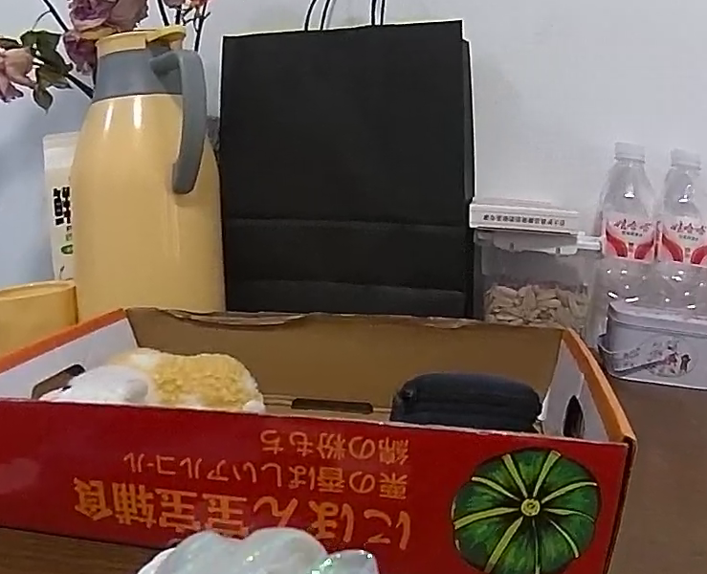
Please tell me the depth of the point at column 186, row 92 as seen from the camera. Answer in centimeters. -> 56.6cm from the camera.
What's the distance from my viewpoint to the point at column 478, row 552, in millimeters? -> It's about 270mm away.
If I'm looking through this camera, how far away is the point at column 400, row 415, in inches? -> About 13.2in.
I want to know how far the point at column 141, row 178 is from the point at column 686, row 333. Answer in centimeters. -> Roughly 50.3cm.
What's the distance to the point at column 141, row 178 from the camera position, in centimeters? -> Approximately 59.3cm.
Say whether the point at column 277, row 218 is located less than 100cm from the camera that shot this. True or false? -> true
